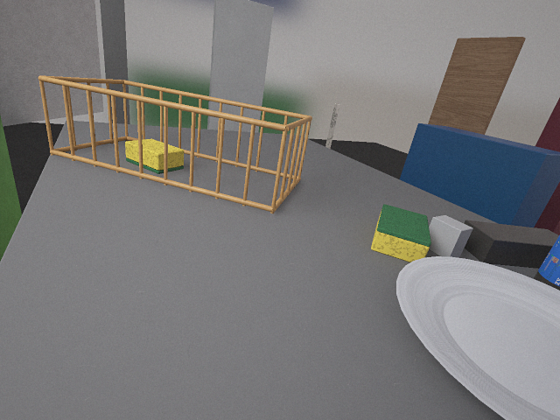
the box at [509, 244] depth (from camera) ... 399 millimetres
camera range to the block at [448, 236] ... 396 millimetres
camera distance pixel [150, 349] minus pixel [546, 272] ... -155 millimetres
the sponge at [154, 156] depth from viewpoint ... 518 millimetres
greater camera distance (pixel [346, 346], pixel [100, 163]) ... pixel [100, 163]
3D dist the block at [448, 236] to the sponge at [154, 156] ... 476 millimetres
